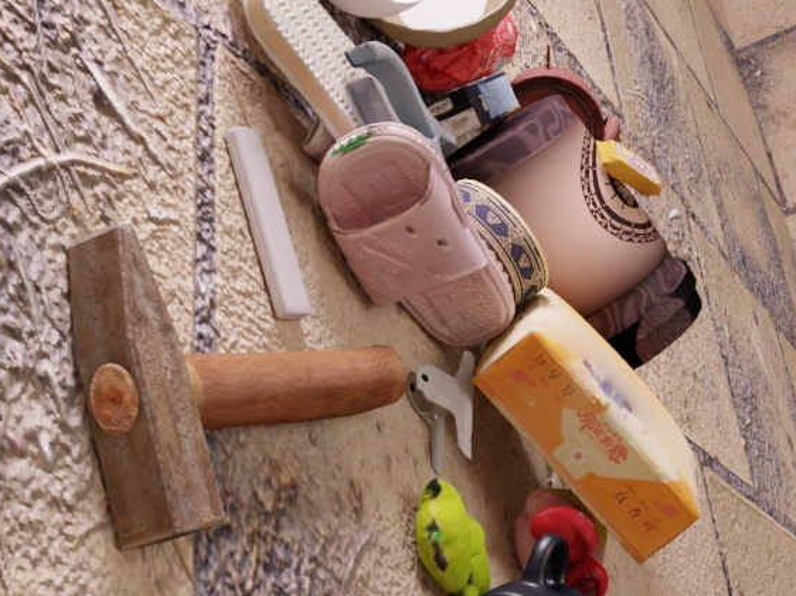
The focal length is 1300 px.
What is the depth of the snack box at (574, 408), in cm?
103.8
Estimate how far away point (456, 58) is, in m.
1.183
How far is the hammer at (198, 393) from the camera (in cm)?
76.2
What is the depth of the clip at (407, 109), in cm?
97.2
